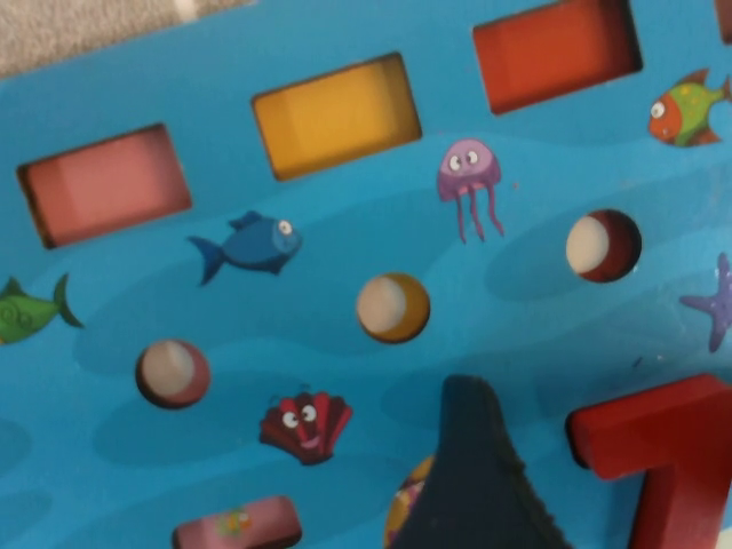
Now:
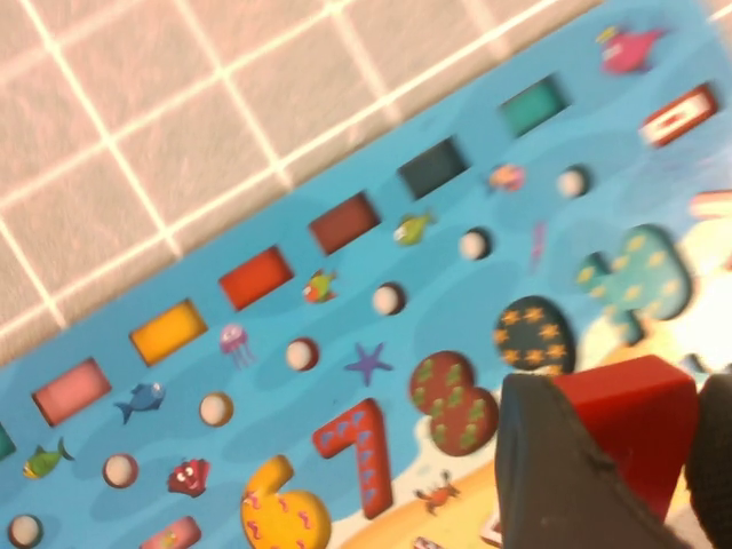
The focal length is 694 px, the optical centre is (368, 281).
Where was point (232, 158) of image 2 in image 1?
out of view
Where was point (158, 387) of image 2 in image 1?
[288, 229]
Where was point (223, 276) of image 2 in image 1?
[485, 25]
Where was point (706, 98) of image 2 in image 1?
out of view
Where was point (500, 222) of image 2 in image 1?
out of view
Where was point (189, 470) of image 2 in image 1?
[309, 412]
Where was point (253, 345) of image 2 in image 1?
[506, 199]
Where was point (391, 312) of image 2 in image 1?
out of view
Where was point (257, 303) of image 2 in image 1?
[545, 108]
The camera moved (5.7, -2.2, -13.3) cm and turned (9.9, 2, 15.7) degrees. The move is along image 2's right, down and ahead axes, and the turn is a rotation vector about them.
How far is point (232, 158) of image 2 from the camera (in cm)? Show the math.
In image 1: out of view, so can't triangulate
Estimated depth ≈ 25.3 cm
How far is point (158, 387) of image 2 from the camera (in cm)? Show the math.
In image 1: (288, 229)
Lens distortion: small
With the camera's turn undone = (288, 229) rotated by (-9.9, -2, -15.7) degrees = (268, 375)
Parallax in x = 268 − 158 = 110 px
Pixels from centre = 268 − 368 = -100 px
Depth = (focal length × move right − pixels from centre × move ahead) ÷ parallax = (694 × 5.7 − (-100) × (-13.3)) ÷ 110 = (3955.8 − 1330) ÷ 110 = 2625.8 ÷ 110 = 23.9 cm
